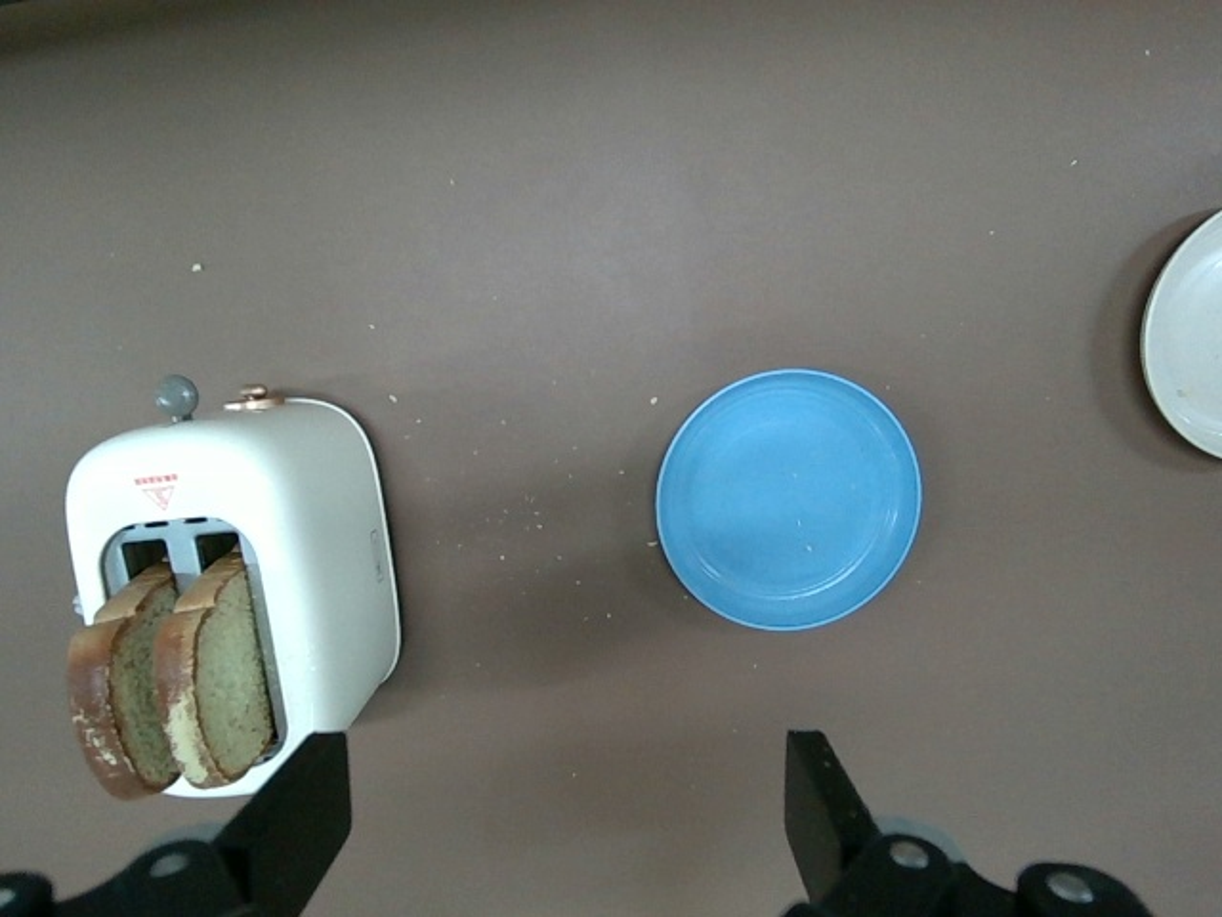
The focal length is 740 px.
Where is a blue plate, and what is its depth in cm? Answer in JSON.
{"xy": [791, 499], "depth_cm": 56.7}
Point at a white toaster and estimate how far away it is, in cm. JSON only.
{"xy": [268, 554], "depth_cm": 41.0}
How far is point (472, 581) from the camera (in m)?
0.58
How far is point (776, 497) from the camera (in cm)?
56.7
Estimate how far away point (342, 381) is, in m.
0.55
